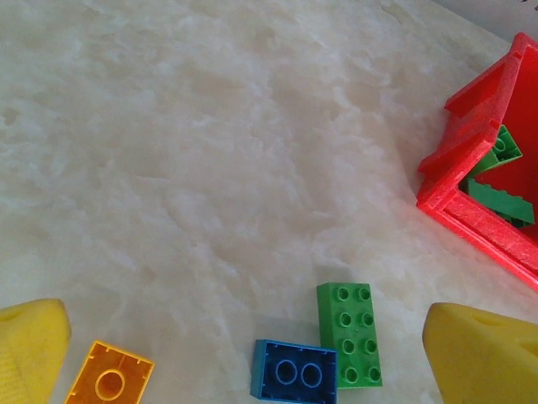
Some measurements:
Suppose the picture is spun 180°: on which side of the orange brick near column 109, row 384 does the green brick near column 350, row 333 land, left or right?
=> left
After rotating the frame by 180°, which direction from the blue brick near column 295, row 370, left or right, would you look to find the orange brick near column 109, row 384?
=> right
